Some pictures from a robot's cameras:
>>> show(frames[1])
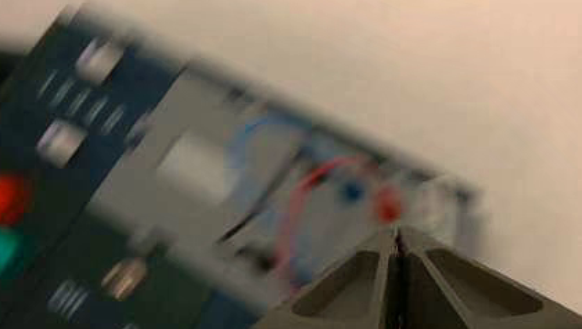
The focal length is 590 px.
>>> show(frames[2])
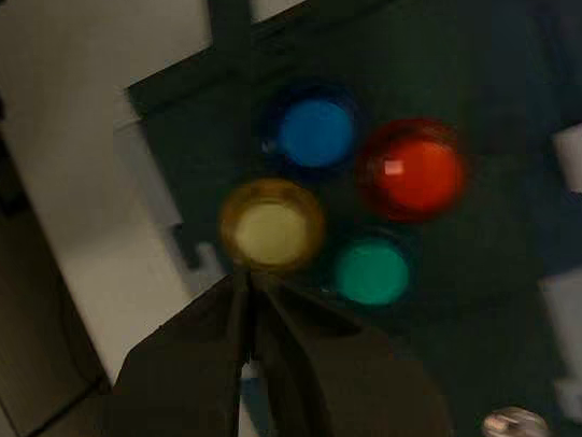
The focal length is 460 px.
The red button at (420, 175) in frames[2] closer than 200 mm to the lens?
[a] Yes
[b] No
a
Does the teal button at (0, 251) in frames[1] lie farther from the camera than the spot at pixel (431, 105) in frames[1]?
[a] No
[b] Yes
a
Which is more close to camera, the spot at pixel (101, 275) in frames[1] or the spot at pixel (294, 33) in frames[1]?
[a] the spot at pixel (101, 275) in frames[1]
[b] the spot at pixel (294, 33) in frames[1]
a
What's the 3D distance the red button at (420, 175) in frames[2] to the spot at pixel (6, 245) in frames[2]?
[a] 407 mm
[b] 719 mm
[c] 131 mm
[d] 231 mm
a
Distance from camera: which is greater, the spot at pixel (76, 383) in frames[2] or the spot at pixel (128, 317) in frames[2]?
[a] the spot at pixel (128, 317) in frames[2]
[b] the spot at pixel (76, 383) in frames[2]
b
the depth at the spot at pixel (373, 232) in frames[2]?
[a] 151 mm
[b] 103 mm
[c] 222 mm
a
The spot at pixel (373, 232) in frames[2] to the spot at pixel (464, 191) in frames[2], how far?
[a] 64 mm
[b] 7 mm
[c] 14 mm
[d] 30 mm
d
